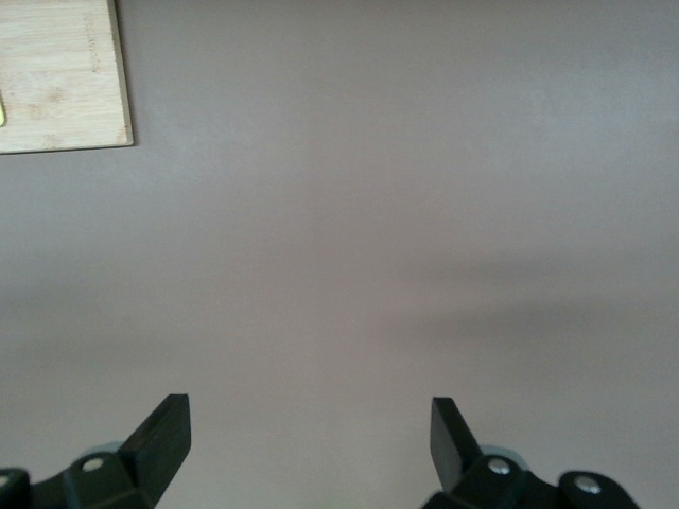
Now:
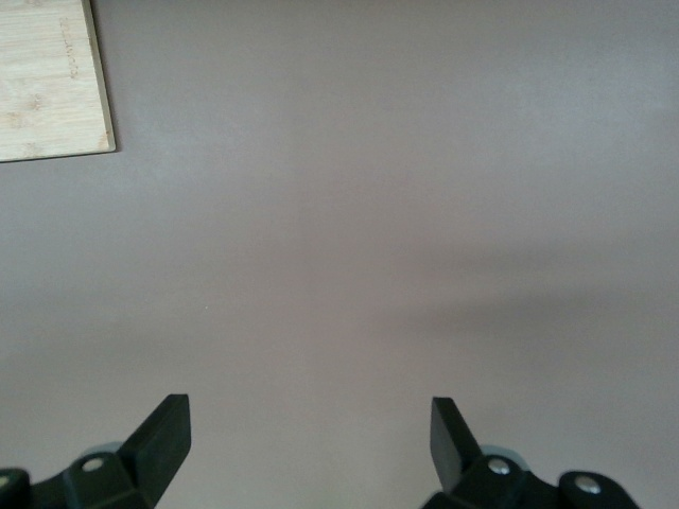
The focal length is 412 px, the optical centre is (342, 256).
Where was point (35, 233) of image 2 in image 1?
[50, 224]
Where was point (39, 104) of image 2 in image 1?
[60, 96]
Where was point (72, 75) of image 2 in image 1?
[94, 69]
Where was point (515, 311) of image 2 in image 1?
[522, 315]
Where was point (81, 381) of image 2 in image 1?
[89, 373]
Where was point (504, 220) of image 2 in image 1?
[515, 225]
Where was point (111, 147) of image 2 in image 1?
[129, 142]
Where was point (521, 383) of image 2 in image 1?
[526, 387]
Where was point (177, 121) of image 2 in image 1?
[195, 117]
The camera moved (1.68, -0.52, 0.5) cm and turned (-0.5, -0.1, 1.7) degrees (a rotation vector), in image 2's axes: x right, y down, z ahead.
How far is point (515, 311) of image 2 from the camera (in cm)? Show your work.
Same point in image 1: (522, 315)
Lens distortion: small
Corrected for the turn = (522, 315) rotated by (0.5, 0.1, -1.7) degrees = (524, 306)
Shift in x = 524 - 515 = 9 px, too small to triangulate
Estimated depth ~ 57.1 cm
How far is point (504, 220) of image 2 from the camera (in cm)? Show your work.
Same point in image 1: (515, 225)
Lens distortion: small
Corrected for the turn = (515, 225) rotated by (0.5, 0.1, -1.7) degrees = (515, 216)
Shift in x = 515 - 504 = 11 px
Pixels from centre = 515 - 342 = 173 px
Depth = (focal length * move right - pixels from centre * move ahead) / shift = (412 * 1.68 - 173 * 0.5) / 11 = (692.16 - 86.5) / 11 = 605.66 / 11 = 55.1 cm
